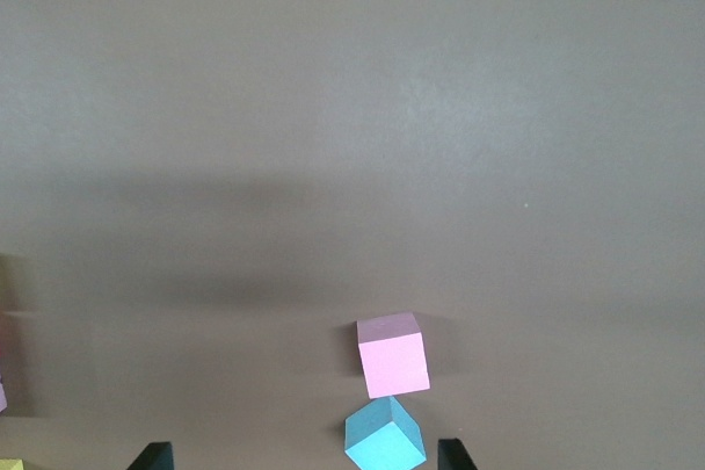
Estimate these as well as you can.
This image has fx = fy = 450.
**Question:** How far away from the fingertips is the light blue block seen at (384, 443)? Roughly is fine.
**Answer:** That's about 0.31 m.

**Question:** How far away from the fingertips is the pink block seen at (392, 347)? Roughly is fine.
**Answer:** That's about 0.26 m.

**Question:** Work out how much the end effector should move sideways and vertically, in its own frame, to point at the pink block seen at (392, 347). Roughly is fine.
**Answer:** In the gripper's frame, pointing the fingers straight at the pink block seen at (392, 347) calls for a shift of 0.07 m to the right and 0.03 m down.

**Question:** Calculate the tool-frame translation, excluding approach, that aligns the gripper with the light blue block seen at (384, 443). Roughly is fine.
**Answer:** Shift 0.06 m to the right and 0.14 m down.

